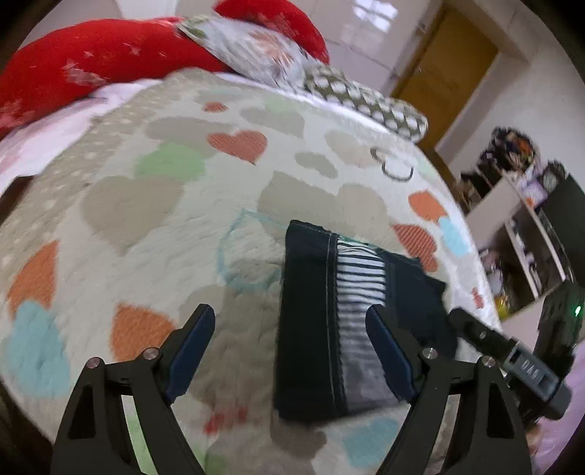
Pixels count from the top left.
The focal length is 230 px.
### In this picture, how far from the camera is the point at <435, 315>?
Roughly 5.8in.

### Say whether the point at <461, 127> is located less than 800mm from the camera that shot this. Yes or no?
No.

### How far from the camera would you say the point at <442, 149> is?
Roughly 94.5in.

